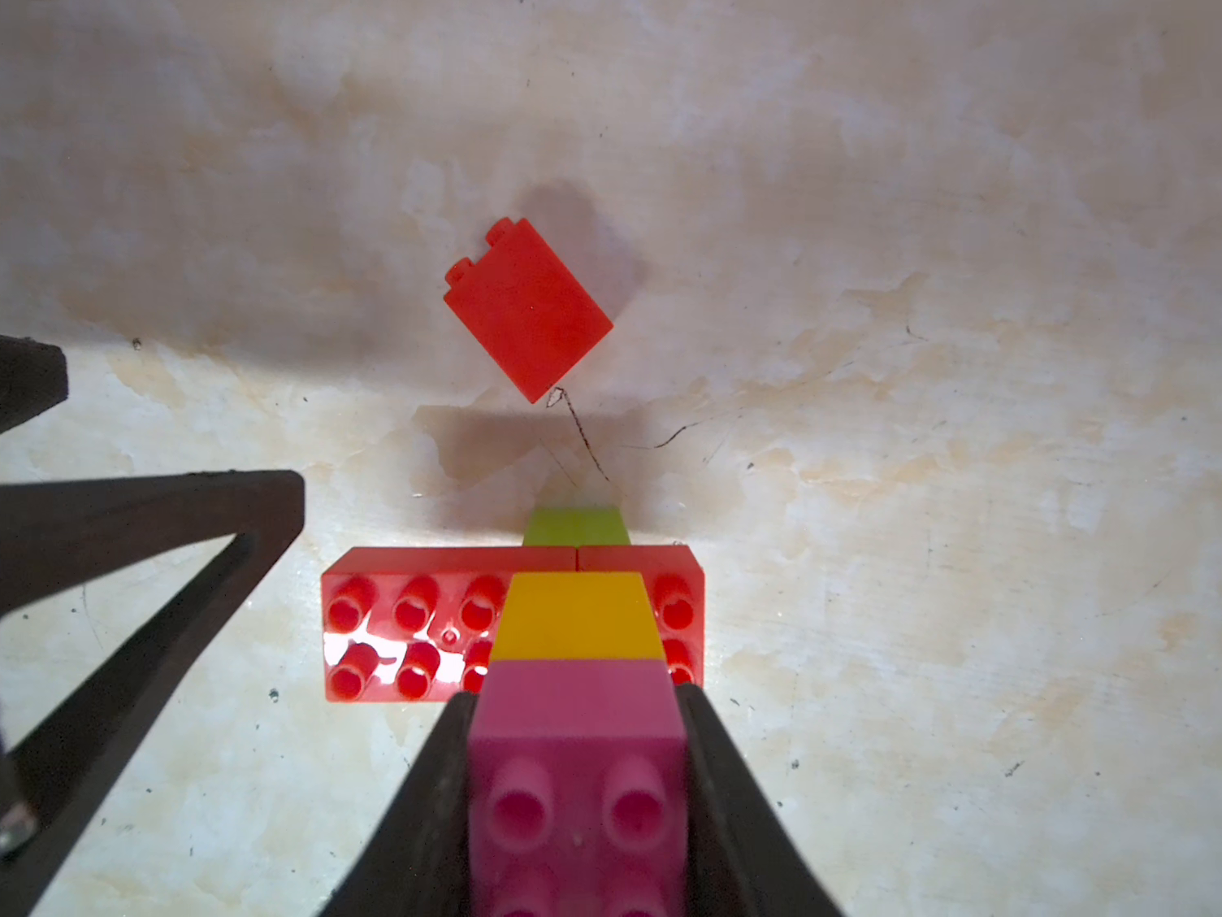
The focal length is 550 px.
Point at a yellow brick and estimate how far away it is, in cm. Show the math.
Location: (578, 617)
Endpoints: (500, 618), (653, 615)
Span in pixels = sqrt((653 - 500)^2 + (618 - 615)^2) = 153 px
Physical span ≈ 3.1 cm
Distance from the camera = focal length * physical span / span in pixels = 550 * 3.1 / 153 = 11.1 cm
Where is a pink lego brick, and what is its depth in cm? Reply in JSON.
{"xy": [578, 776], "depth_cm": 7.8}
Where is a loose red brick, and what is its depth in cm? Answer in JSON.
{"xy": [527, 322], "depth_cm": 15.6}
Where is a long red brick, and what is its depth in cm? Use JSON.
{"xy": [409, 627], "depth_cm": 13.4}
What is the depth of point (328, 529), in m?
0.194
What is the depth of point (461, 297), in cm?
15.5
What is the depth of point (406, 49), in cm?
17.8
